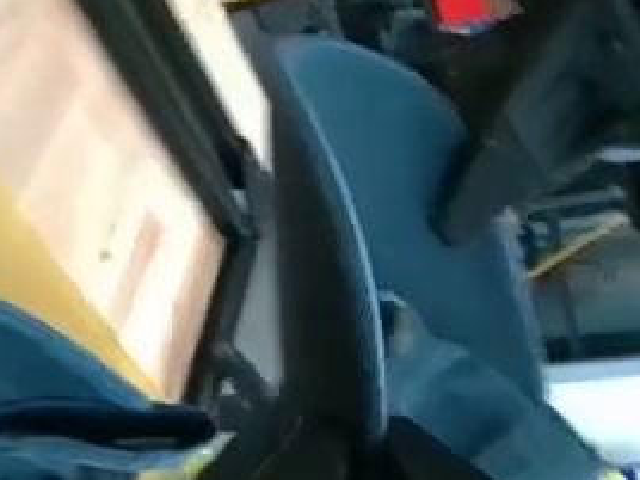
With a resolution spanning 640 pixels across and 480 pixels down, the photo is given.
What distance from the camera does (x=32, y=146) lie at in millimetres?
415

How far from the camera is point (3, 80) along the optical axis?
1.326 feet

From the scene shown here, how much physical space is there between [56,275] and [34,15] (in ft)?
0.622

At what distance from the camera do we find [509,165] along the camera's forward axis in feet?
0.731

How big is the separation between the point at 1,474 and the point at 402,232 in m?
0.205

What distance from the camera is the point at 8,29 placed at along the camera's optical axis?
0.414 metres

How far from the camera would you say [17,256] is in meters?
0.315

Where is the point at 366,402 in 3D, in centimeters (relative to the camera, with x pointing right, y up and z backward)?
(0.6, -2.1, -10.0)

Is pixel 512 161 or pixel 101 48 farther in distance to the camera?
pixel 101 48

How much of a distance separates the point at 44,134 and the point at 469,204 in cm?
28.8

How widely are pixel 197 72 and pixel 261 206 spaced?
11.9 cm

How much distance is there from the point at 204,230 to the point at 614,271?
500.7 centimetres

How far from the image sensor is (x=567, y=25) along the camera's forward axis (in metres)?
0.226

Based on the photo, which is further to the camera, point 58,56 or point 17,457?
point 58,56

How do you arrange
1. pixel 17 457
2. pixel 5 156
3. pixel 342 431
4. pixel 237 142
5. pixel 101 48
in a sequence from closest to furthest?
pixel 342 431 → pixel 17 457 → pixel 5 156 → pixel 101 48 → pixel 237 142

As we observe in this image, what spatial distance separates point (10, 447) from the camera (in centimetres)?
29.9

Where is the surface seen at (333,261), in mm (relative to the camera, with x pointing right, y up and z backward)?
(2, -3, -110)

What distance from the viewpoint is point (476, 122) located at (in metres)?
0.223

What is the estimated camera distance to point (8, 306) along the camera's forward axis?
0.282m

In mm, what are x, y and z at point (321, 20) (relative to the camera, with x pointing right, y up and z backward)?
(1, 976, -3575)

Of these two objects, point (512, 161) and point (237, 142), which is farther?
point (237, 142)

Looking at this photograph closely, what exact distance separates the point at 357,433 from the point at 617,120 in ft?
0.579

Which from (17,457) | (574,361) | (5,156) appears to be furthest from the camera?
(574,361)
